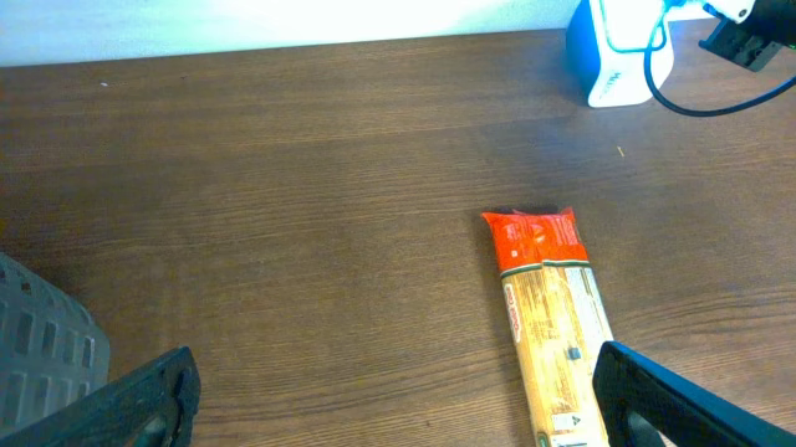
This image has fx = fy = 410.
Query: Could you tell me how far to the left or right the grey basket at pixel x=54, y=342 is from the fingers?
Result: Left 22.3 cm.
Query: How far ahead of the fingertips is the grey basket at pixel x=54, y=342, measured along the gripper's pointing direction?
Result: Roughly 12.7 cm.
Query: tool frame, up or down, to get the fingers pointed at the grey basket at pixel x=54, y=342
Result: Down.
